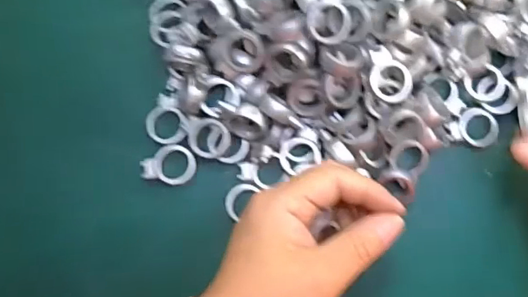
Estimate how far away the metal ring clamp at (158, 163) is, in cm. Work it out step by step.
Opposite edges: (141, 165), (196, 165)
True size ≈ 3.7 cm
Size in the image = 196 - 141 = 55 px
Focal length ≈ 490 px
Distance = focal length · true size / size in the image = 490 · 3.7 / 55 = 33.0 cm
